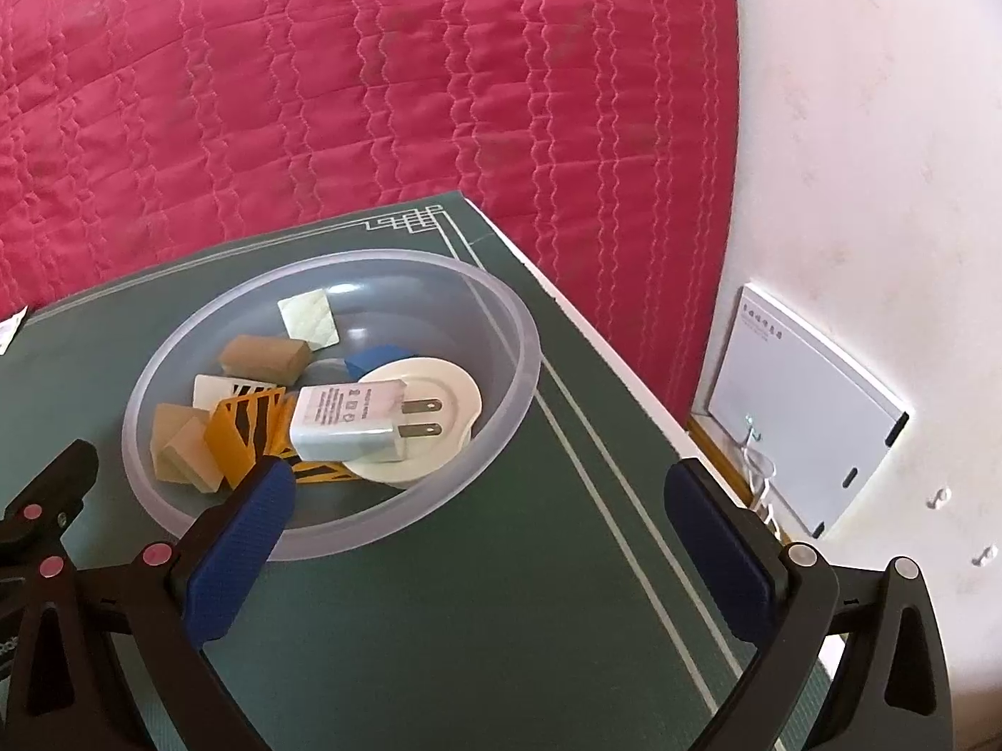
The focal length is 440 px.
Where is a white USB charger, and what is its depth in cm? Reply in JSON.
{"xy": [348, 422], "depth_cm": 15.5}
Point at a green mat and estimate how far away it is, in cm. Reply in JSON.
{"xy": [548, 597], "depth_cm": 13.5}
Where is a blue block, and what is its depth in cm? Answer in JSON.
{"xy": [370, 360], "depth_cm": 22.1}
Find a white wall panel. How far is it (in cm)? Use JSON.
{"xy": [805, 405], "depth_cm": 58.8}
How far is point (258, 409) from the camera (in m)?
0.178
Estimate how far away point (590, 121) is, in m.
0.519
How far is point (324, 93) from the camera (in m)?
0.418
